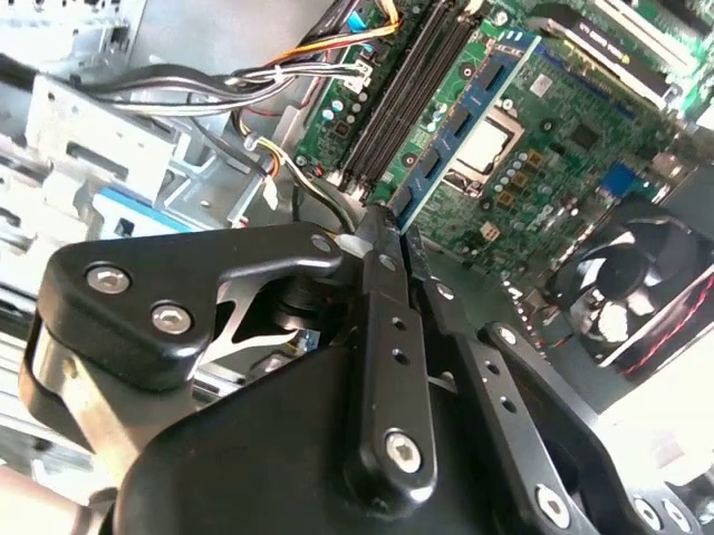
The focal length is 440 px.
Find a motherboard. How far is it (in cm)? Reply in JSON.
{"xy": [502, 123], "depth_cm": 32.4}
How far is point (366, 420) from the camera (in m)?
0.068
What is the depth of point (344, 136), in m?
0.330
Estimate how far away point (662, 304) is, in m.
0.243
